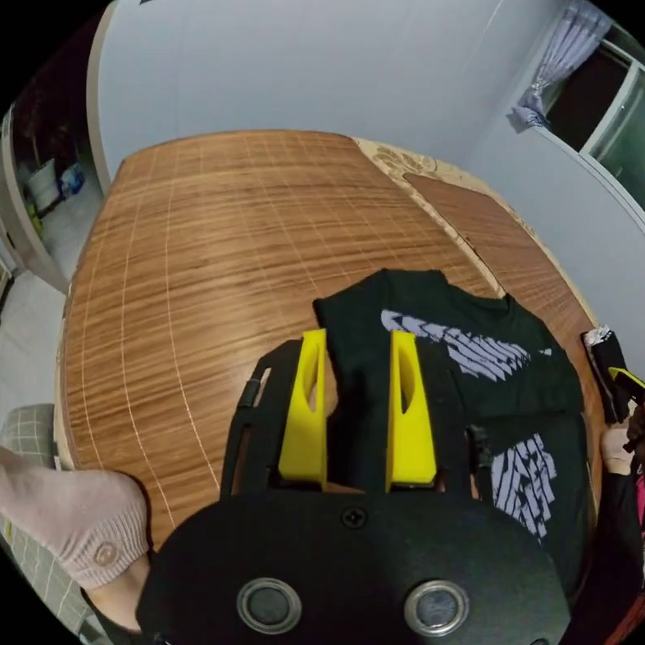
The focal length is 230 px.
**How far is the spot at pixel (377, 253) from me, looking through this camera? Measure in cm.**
Approx. 43.1 cm

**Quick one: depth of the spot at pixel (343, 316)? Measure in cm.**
Approx. 32.2 cm

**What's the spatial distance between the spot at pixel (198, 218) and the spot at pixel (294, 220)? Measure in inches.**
Approx. 7.5 in

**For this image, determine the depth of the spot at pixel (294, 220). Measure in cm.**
Approx. 43.5 cm

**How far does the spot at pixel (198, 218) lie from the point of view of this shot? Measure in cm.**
Approx. 39.5 cm

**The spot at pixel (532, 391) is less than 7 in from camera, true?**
No

